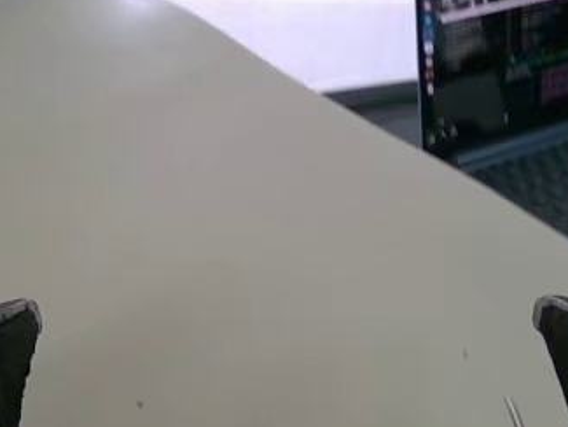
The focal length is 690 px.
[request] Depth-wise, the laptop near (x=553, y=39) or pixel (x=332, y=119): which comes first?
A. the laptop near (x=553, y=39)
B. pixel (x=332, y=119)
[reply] B. pixel (x=332, y=119)
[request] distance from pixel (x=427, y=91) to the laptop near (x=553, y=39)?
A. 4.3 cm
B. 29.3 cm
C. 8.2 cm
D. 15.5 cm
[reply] D. 15.5 cm
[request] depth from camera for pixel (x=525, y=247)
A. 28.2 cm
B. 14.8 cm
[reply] A. 28.2 cm
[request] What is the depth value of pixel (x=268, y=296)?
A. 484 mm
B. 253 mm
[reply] B. 253 mm
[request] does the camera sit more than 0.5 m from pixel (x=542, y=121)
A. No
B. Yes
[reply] B. Yes
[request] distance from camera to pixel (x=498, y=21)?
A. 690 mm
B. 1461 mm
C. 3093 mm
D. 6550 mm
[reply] A. 690 mm
